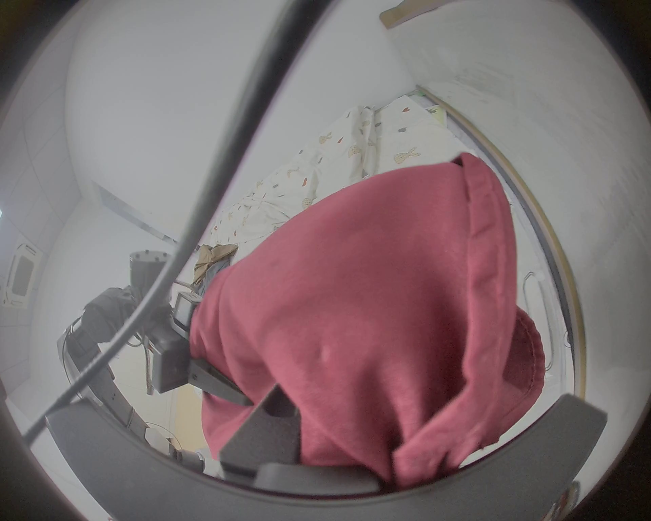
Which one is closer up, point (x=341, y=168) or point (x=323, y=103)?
Point (x=341, y=168), it seems.
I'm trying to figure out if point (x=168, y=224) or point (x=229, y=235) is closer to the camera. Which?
Looks like point (x=229, y=235).
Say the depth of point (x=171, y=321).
Estimated at 164 mm.
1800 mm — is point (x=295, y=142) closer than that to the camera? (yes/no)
Yes.
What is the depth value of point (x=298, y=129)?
Roughly 859 mm from the viewpoint.
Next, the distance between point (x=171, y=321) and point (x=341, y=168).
Approximately 561 mm.
